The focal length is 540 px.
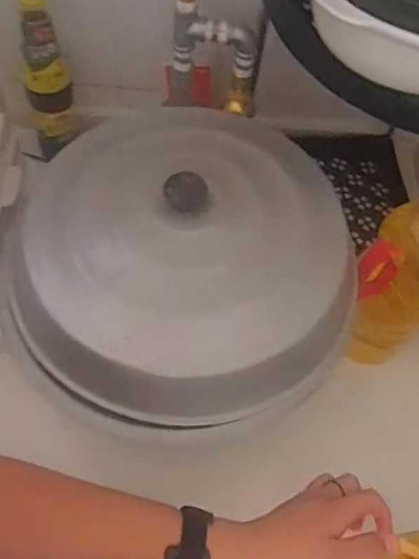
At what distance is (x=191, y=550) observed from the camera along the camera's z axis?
0.43 metres

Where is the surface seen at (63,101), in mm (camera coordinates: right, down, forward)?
(-211, -257, 770)

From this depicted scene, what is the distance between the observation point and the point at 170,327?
481 millimetres

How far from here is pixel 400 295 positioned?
621 millimetres

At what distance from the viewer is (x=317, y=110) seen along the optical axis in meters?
0.83

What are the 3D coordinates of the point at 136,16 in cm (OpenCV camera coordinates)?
(-9.7, -34.9, 71.1)

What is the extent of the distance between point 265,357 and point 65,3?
20.71 inches

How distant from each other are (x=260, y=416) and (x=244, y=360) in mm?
73

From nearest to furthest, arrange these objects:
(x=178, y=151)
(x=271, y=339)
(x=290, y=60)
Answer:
(x=271, y=339) < (x=178, y=151) < (x=290, y=60)

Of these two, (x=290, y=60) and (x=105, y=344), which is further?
(x=290, y=60)

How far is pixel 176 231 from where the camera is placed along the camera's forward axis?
0.51m

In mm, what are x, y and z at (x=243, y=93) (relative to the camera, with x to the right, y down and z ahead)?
(46, -256, 744)

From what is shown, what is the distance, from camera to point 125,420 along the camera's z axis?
50.2cm

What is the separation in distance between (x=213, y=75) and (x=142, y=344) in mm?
502

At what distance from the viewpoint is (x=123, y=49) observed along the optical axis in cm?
77.3

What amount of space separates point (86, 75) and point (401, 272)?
54.4 centimetres

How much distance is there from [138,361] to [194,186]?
17.0cm

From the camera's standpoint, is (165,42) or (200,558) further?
(165,42)

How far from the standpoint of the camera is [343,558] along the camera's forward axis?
0.45m

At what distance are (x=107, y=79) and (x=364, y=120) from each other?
40.3cm

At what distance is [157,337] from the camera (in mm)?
476

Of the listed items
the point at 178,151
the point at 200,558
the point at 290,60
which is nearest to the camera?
the point at 200,558
